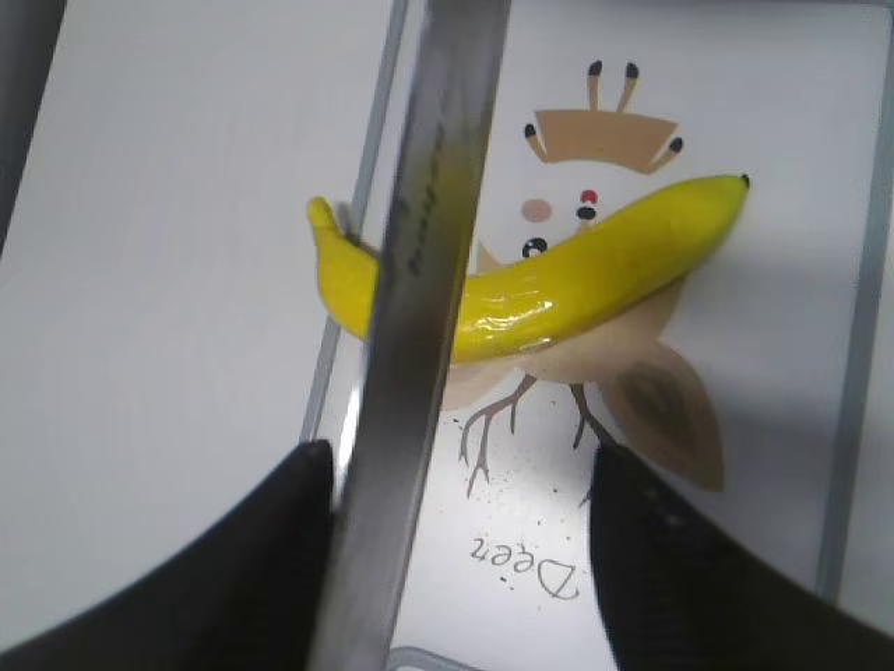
Tell me whether the jaws would still fall short of the banana at 587,267 once pushed 10 inches along their axis. Answer yes or no.
No.
Which way to the banana at 587,267 from the tool tip, left or right?
right
